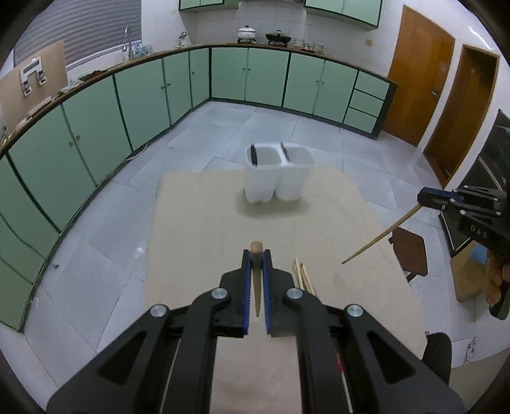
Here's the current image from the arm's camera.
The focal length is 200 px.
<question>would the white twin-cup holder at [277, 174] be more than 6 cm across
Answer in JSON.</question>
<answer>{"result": true}</answer>
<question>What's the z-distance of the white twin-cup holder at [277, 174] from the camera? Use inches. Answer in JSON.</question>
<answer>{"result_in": 15.9}</answer>
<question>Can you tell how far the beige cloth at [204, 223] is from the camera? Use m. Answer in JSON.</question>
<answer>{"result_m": 0.426}</answer>
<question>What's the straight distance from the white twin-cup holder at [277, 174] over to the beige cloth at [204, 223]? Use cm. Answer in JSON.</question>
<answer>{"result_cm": 19.1}</answer>
